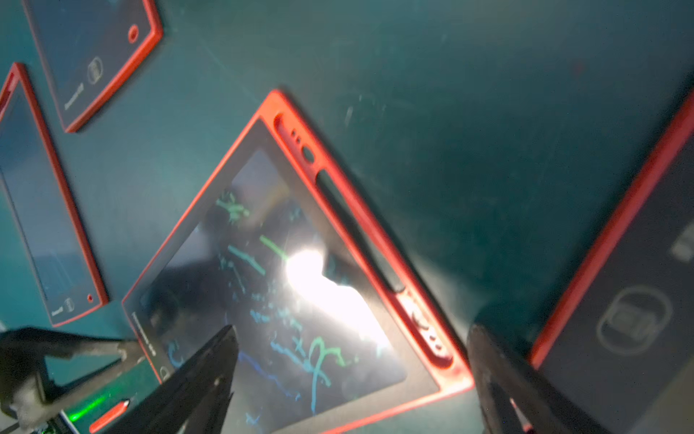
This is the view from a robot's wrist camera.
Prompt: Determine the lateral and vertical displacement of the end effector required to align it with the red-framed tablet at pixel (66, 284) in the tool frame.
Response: Left by 29.2 cm, down by 8.9 cm.

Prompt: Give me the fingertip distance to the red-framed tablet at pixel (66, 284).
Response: 33.0 cm.

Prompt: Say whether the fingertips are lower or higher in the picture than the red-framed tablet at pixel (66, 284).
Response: Lower.

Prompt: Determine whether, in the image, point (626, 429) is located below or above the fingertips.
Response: Below.

